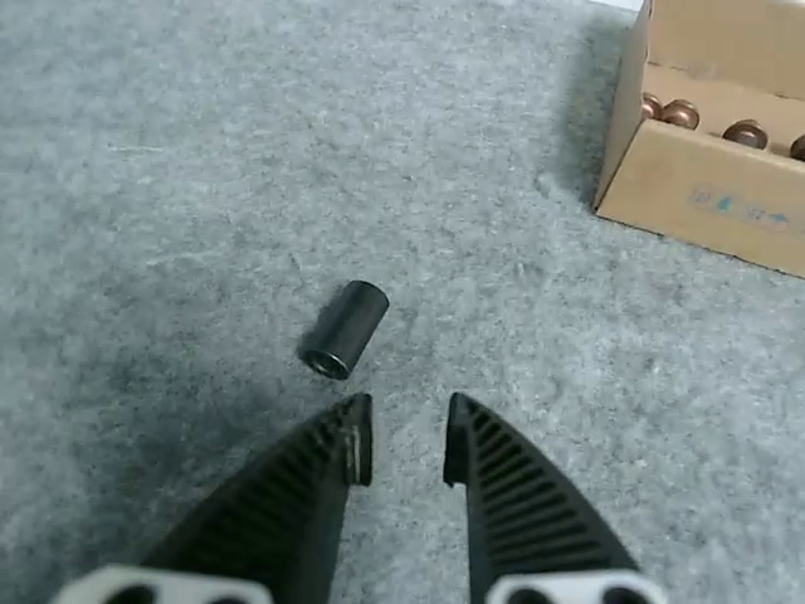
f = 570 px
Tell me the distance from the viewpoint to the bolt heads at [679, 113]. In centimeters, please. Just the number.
28.9

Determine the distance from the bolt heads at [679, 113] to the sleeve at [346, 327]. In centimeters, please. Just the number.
21.1

